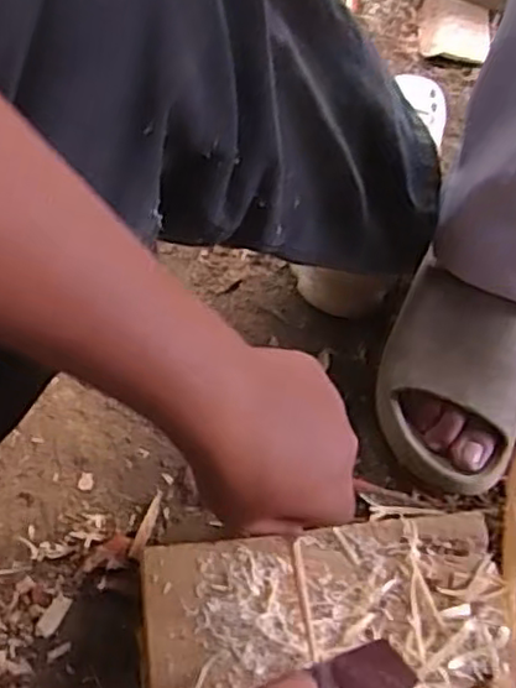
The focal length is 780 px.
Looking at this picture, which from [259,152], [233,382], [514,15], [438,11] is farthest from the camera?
[438,11]

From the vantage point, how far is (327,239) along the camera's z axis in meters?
0.566

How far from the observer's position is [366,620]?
0.566m

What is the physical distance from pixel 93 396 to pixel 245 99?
327 millimetres

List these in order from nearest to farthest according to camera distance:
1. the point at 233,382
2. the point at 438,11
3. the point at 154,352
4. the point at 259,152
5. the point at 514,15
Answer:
1. the point at 154,352
2. the point at 233,382
3. the point at 259,152
4. the point at 514,15
5. the point at 438,11

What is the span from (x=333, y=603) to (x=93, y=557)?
18.8cm

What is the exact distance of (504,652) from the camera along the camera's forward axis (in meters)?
0.569

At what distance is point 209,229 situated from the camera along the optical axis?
474mm

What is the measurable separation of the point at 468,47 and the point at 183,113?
2.588 ft

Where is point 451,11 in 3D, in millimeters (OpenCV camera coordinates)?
(262, -453, 1132)

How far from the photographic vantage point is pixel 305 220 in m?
0.535

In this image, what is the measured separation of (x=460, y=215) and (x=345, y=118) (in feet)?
0.432

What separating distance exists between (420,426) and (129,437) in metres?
0.247

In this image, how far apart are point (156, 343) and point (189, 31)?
0.147 m

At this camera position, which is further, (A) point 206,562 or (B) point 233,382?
(A) point 206,562

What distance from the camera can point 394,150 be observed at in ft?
1.992

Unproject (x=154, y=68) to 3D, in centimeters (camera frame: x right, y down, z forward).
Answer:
(-4.6, -11.8, 34.4)

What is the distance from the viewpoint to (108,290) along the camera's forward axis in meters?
0.285

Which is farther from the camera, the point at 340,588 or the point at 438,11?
the point at 438,11

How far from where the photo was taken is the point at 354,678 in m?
0.457

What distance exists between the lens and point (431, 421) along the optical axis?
2.174ft

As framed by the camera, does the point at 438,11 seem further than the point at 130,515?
Yes

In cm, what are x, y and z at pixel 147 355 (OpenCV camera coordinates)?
(-4.3, 0.5, 30.0)
